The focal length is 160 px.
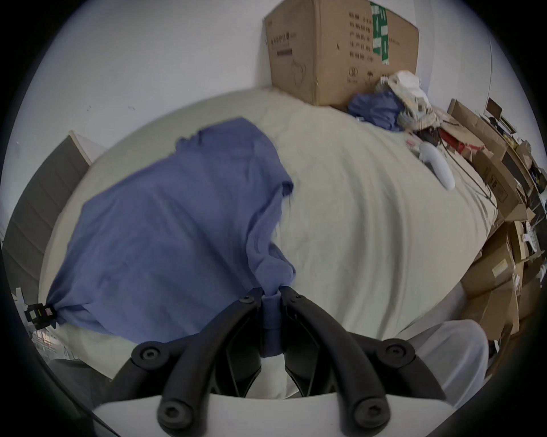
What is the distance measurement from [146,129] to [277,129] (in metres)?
0.831

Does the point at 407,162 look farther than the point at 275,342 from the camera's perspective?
Yes

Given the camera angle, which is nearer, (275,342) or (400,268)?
(275,342)

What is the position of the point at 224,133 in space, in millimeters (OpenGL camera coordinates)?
(-106, 186, -312)

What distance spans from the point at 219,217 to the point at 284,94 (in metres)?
0.681

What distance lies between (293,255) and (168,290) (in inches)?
5.84

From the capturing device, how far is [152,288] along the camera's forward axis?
149 millimetres

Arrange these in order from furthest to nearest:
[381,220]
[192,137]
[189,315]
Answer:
[192,137]
[381,220]
[189,315]

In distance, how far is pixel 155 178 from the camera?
25.4cm

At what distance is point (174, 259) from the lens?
17.0 centimetres

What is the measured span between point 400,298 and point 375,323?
0.040 m

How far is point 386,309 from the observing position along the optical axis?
0.387 ft

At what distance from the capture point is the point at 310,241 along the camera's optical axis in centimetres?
17.2

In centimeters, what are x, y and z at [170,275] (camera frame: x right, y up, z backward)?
(-12.2, -6.7, -15.9)

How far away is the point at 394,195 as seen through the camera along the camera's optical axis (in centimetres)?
20.0

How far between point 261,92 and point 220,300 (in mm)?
858

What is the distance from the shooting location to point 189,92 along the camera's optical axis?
0.702 m

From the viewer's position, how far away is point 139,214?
0.692 feet

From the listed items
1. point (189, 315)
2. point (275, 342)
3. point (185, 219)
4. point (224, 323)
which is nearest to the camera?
point (224, 323)

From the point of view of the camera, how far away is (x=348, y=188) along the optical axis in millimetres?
214

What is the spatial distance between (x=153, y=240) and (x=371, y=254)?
0.910 feet

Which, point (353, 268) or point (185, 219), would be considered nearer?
point (353, 268)

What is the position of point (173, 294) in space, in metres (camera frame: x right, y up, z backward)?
(-0.111, -0.085, -0.146)
